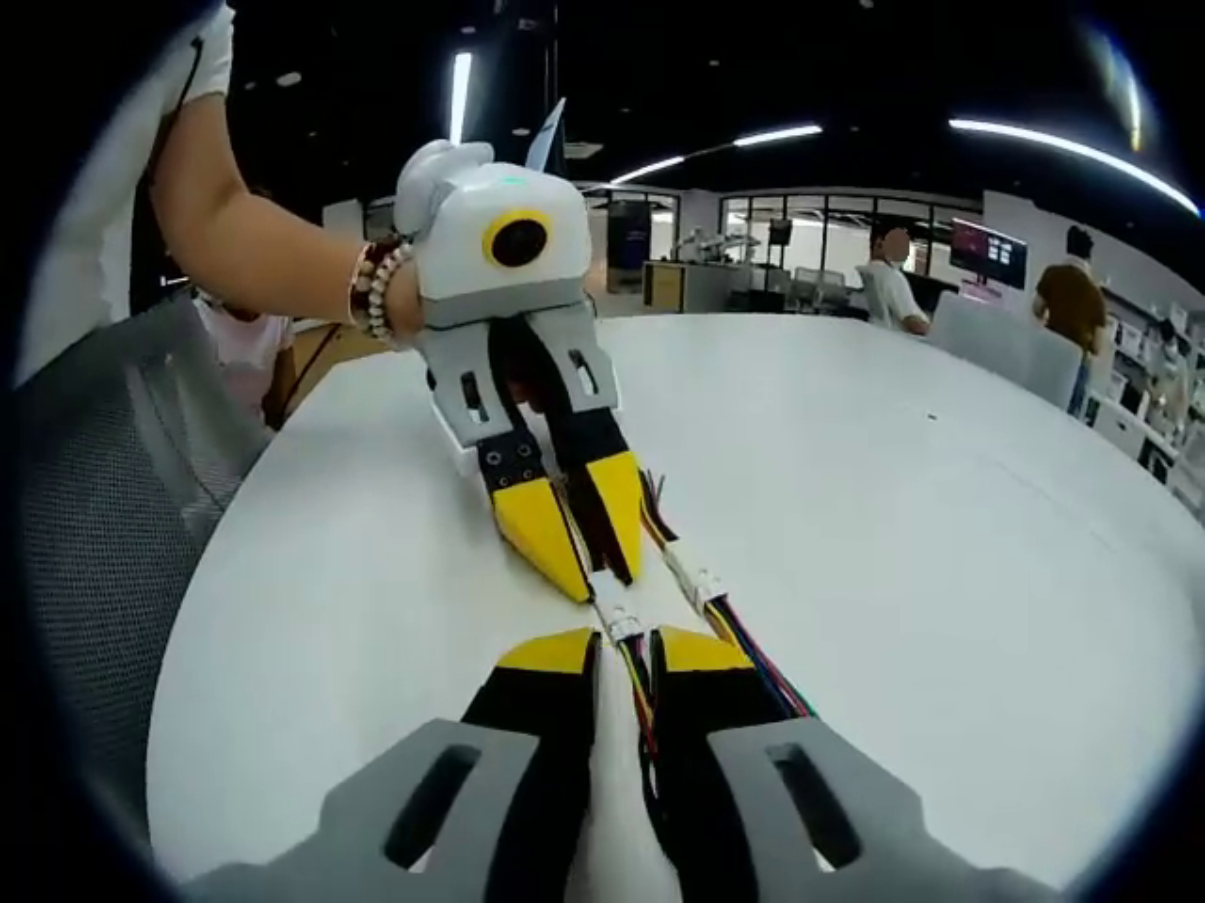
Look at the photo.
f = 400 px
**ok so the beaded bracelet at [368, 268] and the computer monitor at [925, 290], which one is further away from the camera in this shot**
The computer monitor

